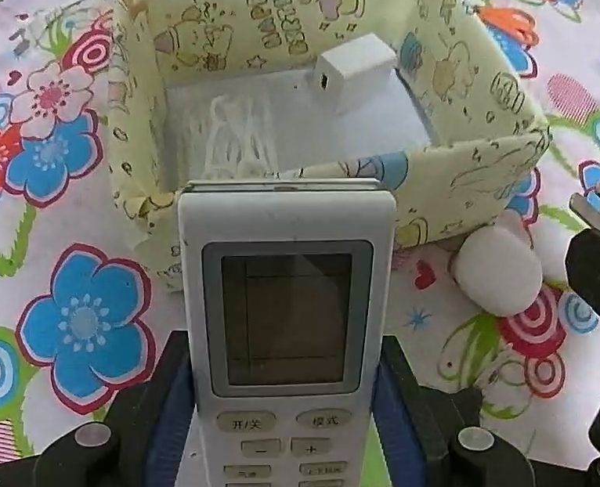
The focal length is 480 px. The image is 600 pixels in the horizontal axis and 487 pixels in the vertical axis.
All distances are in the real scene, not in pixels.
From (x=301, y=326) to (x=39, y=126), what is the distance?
0.294 m

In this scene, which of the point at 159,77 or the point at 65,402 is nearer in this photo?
the point at 65,402

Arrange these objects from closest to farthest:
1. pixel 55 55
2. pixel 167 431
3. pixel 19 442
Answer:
pixel 167 431
pixel 19 442
pixel 55 55

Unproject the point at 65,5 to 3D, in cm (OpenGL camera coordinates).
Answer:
(-21.1, 21.4, -35.8)

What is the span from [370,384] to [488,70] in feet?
0.629

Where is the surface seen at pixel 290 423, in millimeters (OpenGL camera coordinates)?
(-2, -44, -111)

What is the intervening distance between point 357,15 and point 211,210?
0.243 meters

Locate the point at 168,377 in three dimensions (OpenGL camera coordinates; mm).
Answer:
(-28, -29, -97)

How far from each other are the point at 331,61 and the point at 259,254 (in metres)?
0.214

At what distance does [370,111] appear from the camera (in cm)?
31.1

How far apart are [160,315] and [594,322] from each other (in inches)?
10.50

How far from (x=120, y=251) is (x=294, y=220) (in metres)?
0.203

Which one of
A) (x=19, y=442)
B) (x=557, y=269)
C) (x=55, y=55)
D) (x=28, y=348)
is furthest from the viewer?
(x=55, y=55)

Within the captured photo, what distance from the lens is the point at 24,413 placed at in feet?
0.736

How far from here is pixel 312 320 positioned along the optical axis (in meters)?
0.103

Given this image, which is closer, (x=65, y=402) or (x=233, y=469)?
(x=233, y=469)

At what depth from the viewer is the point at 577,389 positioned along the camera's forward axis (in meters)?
0.248

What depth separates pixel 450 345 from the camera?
25.7 cm

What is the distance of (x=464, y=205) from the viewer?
0.233 m

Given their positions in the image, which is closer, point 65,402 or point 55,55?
point 65,402

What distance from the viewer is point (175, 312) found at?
25.6 cm

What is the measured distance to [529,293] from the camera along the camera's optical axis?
0.836 ft

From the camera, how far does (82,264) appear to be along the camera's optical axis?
0.263 metres
